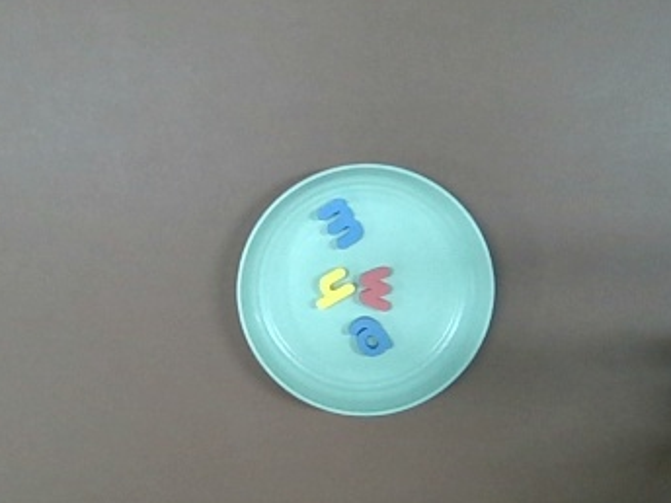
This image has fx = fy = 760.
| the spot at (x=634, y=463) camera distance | 65 centimetres |
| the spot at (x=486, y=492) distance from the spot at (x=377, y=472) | 9 centimetres |
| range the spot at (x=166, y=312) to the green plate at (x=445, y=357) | 23 centimetres |
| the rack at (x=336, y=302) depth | can't see any rack |
